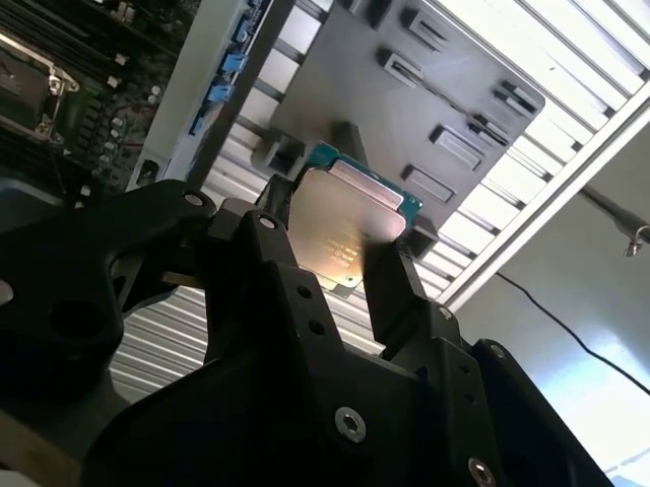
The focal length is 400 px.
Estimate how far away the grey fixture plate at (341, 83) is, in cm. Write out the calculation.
Physical size ≈ 21.5 cm
Opposite edges: (314, 44), (500, 156)
Apparent size = √((500 - 314)² + (156 - 44)²) = 217 px
Depth = focal length · physical size / apparent size = 400 · 21.5 / 217 = 39.6 cm
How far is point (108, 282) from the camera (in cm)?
7.0
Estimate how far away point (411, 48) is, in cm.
35.4
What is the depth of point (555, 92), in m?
0.386
